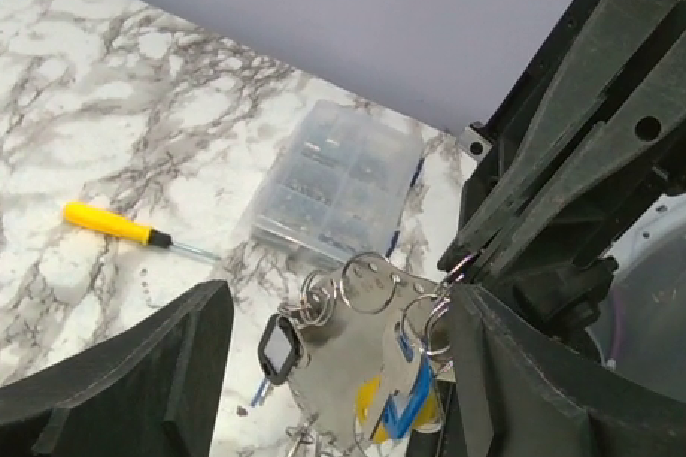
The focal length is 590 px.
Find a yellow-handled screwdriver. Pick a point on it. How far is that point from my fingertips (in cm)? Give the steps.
Where the fingertips would meet: at (339, 298), depth ≈ 14.9 cm
Yellow-handled screwdriver: at (78, 212), depth ≈ 52.9 cm
Forward = object depth - fingertip depth = 52.9 - 14.9 = 38.0 cm
Right of the fingertips ≈ -25.5 cm
Down from the fingertips ≈ -2.9 cm
Total distance = √(forward² + right² + down²) = √(38.0² + (-25.5)² + (-2.9)²) = 45.9 cm
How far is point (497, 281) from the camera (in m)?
0.184
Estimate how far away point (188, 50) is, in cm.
73.7
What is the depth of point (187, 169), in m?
0.615
